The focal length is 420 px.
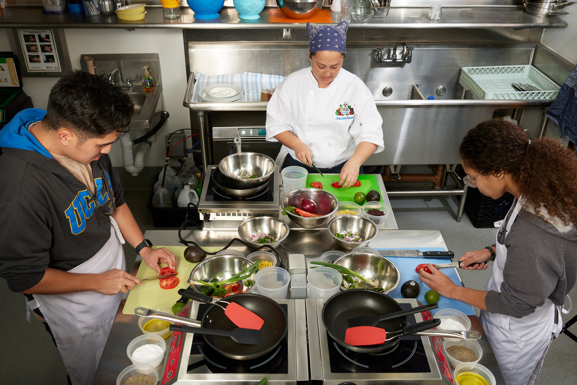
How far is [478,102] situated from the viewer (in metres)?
3.15

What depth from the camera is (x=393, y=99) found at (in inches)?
154

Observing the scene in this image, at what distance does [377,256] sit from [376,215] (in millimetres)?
372

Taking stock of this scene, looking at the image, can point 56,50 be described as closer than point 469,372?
No

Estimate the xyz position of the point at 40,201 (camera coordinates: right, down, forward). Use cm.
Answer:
(-86, 3, 145)

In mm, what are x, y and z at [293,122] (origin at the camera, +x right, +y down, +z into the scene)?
(33, -439, 2635)

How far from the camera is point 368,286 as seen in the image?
66.6 inches

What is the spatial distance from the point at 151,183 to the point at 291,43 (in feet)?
6.26

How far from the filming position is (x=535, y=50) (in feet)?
12.4

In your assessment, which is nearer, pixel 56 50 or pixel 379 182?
pixel 379 182

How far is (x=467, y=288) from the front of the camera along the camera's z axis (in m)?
1.62

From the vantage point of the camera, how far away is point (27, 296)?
1.74 meters

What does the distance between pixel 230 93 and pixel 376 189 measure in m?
1.48

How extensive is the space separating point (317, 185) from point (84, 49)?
2.57 meters

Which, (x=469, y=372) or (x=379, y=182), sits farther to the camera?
(x=379, y=182)

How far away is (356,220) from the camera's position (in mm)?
1997

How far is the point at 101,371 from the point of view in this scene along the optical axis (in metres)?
1.39

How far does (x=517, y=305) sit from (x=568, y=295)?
78.0 inches

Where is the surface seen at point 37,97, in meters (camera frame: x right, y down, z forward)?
(-2.23, -0.84, 3.71)

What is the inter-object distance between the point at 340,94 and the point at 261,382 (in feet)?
5.88

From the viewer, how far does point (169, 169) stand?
3.76m

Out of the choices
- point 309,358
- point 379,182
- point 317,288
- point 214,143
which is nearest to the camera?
point 309,358

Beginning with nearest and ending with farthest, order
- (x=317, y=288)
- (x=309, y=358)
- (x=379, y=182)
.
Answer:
(x=309, y=358) → (x=317, y=288) → (x=379, y=182)
